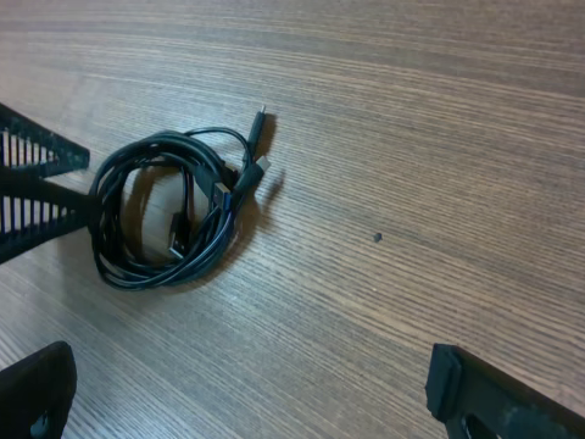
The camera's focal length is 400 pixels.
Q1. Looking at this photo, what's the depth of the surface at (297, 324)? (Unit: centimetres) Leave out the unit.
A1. 22.1

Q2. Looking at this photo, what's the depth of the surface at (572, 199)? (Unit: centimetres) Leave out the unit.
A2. 19.9

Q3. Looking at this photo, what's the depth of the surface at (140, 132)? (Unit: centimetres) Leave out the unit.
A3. 30.5

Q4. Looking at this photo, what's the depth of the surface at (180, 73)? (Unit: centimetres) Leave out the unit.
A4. 31.0

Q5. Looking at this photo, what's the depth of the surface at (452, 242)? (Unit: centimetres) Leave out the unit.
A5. 20.9

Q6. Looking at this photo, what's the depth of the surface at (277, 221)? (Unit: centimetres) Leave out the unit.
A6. 24.4

